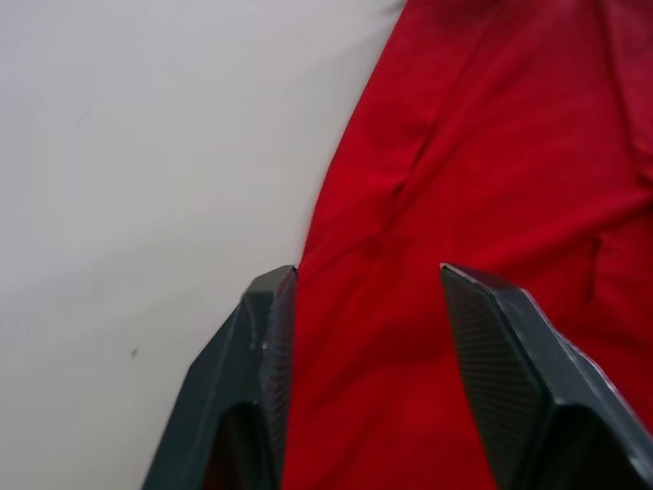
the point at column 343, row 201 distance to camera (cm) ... 20.5
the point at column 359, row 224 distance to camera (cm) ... 19.0
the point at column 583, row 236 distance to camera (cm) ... 17.6
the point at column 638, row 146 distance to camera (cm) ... 21.4
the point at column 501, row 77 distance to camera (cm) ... 22.4
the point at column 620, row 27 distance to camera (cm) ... 24.2
